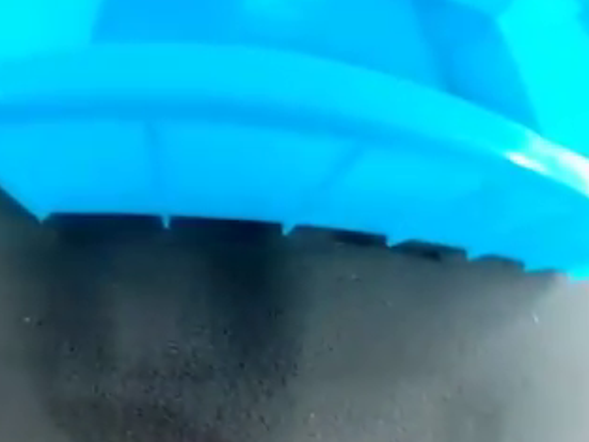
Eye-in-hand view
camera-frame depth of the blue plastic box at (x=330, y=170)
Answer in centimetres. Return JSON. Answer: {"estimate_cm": 7.6}
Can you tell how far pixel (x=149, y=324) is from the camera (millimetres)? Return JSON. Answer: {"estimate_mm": 99}
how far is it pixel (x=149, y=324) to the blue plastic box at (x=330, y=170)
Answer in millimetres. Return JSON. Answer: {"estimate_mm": 64}
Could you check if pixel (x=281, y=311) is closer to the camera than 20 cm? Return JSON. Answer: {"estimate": true}
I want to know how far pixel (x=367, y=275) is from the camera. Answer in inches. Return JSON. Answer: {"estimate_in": 4.7}
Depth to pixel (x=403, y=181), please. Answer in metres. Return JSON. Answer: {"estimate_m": 0.079}
